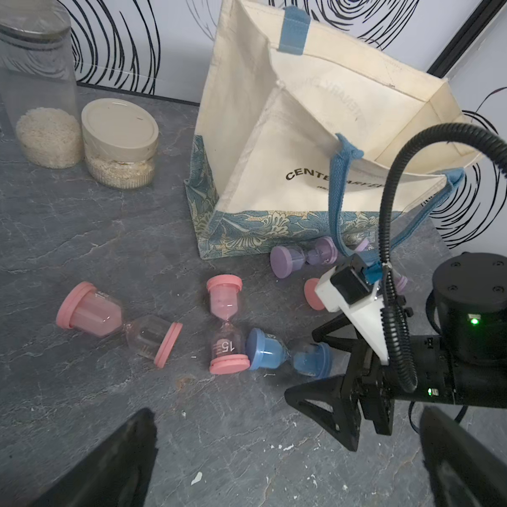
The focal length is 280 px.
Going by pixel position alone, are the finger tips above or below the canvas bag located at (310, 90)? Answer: In the photo, the finger tips are below the canvas bag located at (310, 90).
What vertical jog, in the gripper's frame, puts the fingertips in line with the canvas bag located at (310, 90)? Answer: Move the gripper 10 centimetres up.
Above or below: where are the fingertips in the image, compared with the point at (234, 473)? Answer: The fingertips appear above the point at (234, 473) in the image.
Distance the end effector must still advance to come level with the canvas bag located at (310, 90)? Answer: About 37 centimetres.
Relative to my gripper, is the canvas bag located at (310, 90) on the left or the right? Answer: Right, that's it.
